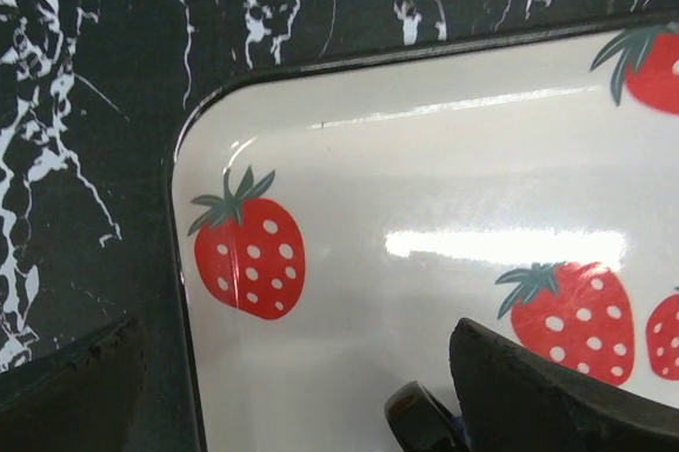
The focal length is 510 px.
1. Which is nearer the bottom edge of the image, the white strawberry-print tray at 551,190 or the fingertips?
The fingertips are closer to the bottom edge than the white strawberry-print tray at 551,190.
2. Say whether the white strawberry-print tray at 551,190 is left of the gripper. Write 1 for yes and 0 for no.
0
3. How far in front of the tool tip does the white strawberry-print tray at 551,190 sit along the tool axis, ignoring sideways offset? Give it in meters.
0.071 meters from the fingertips.
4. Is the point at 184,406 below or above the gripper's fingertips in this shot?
In the shot, the point at 184,406 is below the gripper's fingertips.
